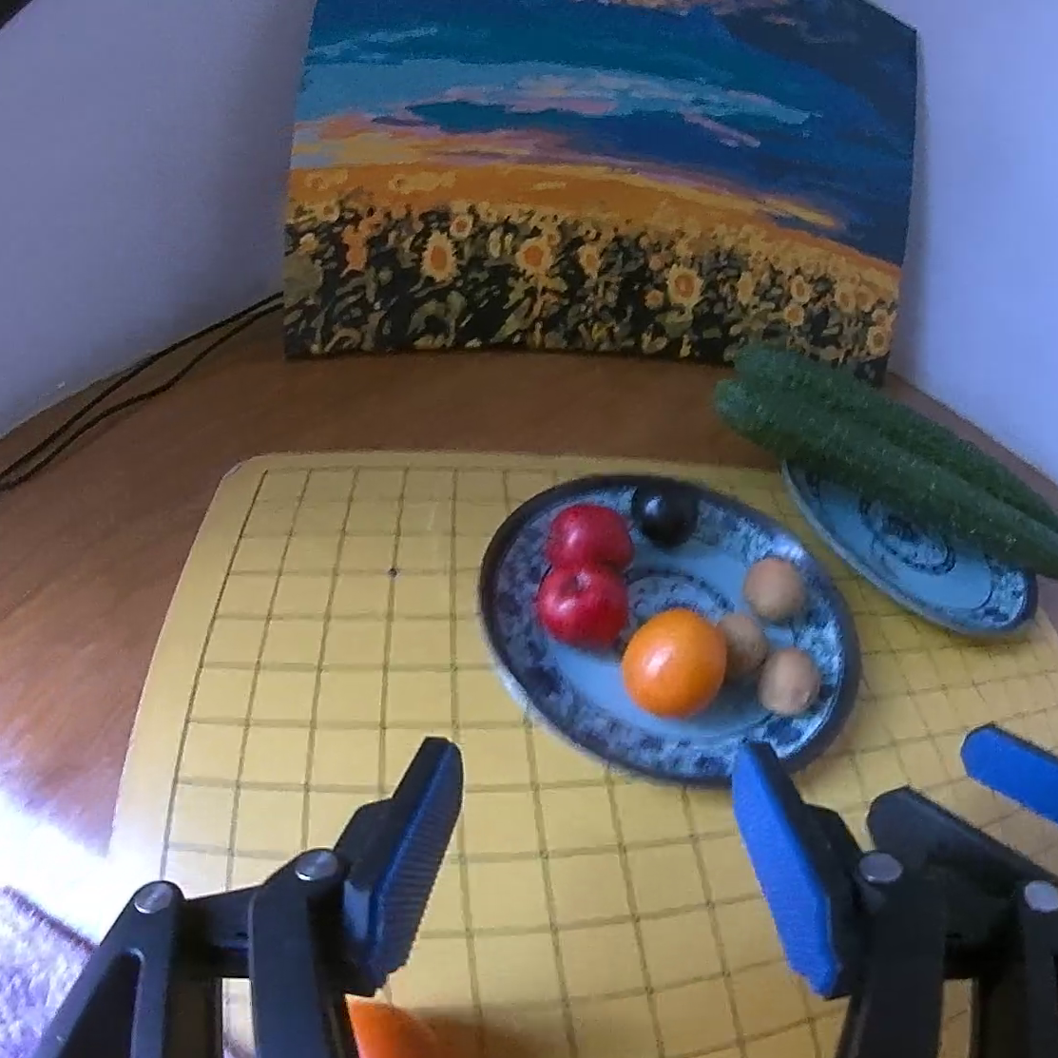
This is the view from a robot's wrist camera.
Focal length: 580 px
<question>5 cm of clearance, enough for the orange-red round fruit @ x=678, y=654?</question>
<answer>Yes.</answer>
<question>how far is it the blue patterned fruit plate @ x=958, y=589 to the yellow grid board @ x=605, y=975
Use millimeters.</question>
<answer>262 mm.</answer>
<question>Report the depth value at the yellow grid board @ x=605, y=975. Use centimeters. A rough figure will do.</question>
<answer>14 cm.</answer>
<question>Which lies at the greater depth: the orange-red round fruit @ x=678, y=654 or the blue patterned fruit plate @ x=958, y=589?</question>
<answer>The blue patterned fruit plate.</answer>
